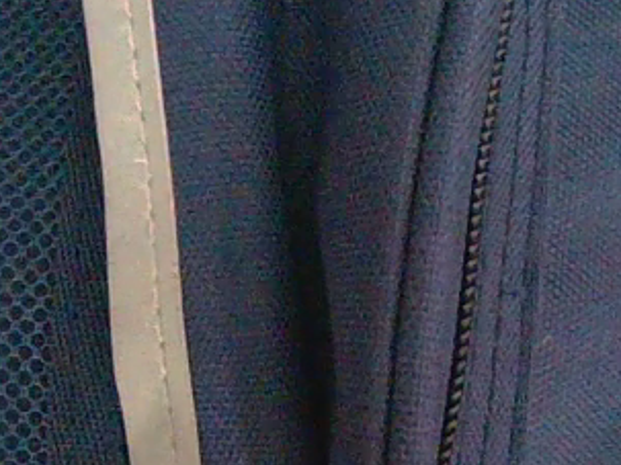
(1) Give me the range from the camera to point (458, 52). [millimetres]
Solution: Along the camera's viewing axis, point (458, 52) is 84 mm out.
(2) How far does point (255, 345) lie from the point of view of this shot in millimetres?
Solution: Point (255, 345) is at a depth of 99 mm.
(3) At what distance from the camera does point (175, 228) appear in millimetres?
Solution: Measured from the camera, point (175, 228) is 101 mm away.
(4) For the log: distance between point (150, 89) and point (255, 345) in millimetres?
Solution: The segment joining point (150, 89) and point (255, 345) has a length of 34 mm.
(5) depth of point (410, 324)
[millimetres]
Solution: Along the camera's viewing axis, point (410, 324) is 82 mm out.
